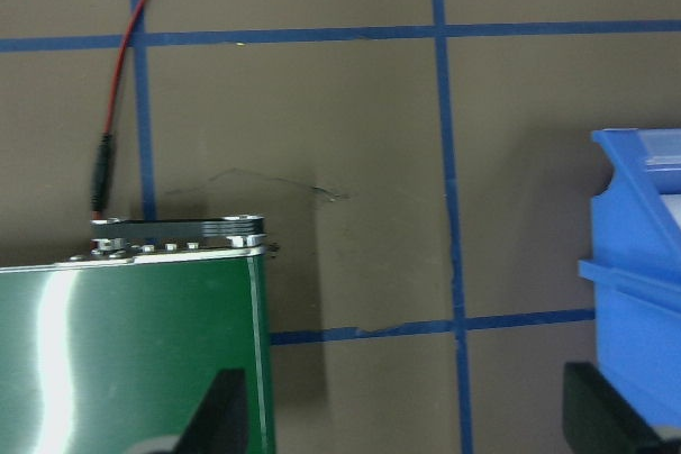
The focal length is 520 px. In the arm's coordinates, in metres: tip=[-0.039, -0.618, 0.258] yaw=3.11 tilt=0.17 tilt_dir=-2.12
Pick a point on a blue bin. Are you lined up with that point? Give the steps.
Blue bin: at (647, 271)
Going straight down, the gripper lands at: (352, 274)
Offset right in the image ≈ 0.198 m
Offset up in the image ≈ 0.006 m
Image right, in the arm's axes = (cos(yaw), sin(yaw)) = (cos(3.11), sin(3.11)) = (-1.000, 0.032)
Image up, in the arm's axes = (-sin(yaw), cos(yaw)) = (-0.032, -1.000)
Move = offset right × image right + offset up × image up = 0.198 × (-1.000, 0.032) + 0.006 × (-0.032, -1.000) = (-0.198, 0.000) m
Goal = tip + move = (-0.039, -0.618) + (-0.198, 0.000) = (-0.237, -0.618) m
Length of the move = √((-0.198)² + 0.000²) = 0.198 m
Lined up (within 0.02 m)? 0.198 ≥ 0.02, so no
